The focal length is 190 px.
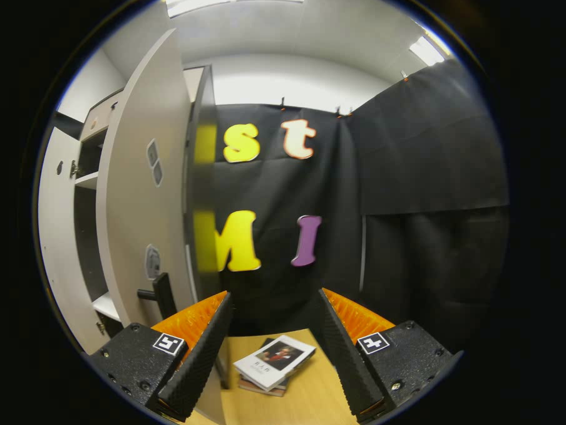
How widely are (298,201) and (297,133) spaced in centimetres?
38.5

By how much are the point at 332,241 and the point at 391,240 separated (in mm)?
299

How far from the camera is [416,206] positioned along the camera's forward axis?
622 millimetres

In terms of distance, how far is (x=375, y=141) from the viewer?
77.1 centimetres

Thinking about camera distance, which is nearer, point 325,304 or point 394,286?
point 325,304

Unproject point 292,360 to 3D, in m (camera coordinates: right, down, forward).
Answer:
(0.042, 0.500, 0.391)

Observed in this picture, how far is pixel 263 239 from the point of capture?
0.835m

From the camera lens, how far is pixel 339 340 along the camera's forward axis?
0.261 feet

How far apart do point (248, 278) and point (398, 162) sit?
0.903m

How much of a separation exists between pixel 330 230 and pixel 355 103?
3.082ft

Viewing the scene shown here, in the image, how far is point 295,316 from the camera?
0.889 m

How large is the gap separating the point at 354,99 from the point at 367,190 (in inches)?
28.19

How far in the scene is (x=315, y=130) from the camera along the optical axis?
88.2cm

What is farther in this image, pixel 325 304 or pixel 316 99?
pixel 316 99

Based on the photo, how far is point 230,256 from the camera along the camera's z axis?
79.4cm

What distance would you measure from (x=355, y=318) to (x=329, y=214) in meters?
0.847

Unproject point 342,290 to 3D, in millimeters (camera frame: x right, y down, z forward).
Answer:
(333, 474, 919)

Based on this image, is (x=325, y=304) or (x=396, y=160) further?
(x=396, y=160)

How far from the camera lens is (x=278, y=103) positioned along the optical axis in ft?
2.728

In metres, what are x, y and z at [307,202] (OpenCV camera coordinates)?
(0.112, -0.052, 0.882)

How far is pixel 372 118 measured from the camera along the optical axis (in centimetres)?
73.9
